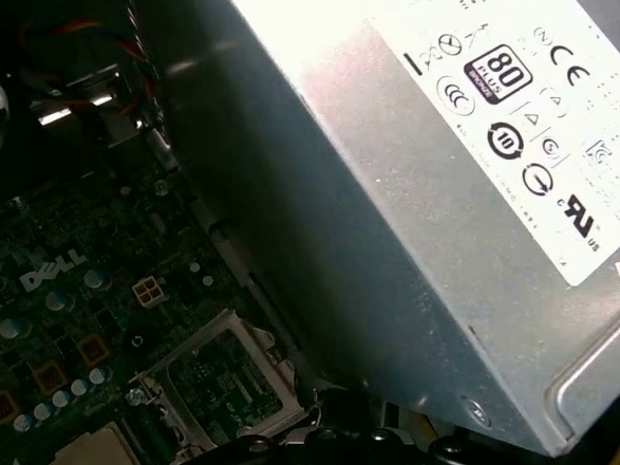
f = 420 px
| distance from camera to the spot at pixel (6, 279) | 7in |
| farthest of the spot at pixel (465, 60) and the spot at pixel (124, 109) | the spot at pixel (124, 109) |
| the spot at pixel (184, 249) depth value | 8in |
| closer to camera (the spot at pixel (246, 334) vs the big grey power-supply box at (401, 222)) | the big grey power-supply box at (401, 222) |
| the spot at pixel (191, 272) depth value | 8in |
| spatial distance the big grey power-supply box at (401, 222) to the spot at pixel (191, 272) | 6in |
